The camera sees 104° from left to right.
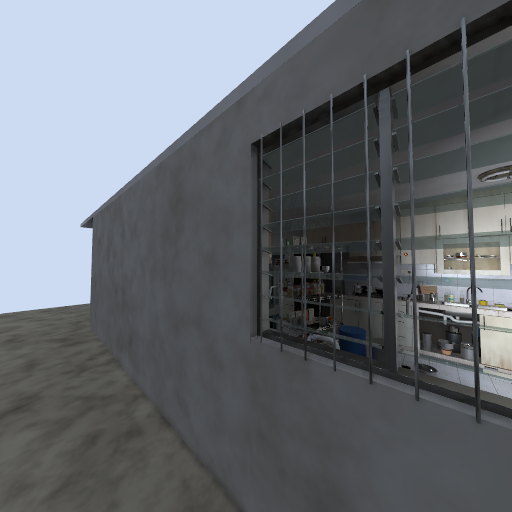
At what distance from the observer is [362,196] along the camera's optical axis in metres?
3.246

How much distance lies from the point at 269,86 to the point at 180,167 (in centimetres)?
106.5

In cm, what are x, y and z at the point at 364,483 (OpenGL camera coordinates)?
(42.3, -88.6, -77.0)

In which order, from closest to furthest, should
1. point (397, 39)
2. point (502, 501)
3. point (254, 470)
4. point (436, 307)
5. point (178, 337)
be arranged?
point (502, 501), point (397, 39), point (254, 470), point (178, 337), point (436, 307)

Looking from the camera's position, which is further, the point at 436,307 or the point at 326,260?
the point at 326,260

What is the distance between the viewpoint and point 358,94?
2.874ft

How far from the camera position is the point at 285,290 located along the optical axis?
16.947 feet

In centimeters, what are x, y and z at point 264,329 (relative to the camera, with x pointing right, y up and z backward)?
(5.3, -45.9, -123.4)

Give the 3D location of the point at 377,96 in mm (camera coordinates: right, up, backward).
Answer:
(523, 687, -851)

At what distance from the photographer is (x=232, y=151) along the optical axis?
135.7cm

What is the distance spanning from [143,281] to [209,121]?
1.897m

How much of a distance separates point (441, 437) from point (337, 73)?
4.718 feet

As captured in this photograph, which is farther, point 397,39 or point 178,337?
point 178,337

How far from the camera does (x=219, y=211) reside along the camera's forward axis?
4.708 feet

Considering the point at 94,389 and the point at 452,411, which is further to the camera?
the point at 94,389

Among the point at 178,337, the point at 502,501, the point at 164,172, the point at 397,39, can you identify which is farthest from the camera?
the point at 164,172

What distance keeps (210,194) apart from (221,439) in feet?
5.694

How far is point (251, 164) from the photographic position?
1.241 m

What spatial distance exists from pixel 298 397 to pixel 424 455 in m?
0.472

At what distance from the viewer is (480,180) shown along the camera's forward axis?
2.614m

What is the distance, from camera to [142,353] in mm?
2359

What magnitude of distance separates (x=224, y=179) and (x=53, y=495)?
7.748 feet

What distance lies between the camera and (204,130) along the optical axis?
159.7 cm
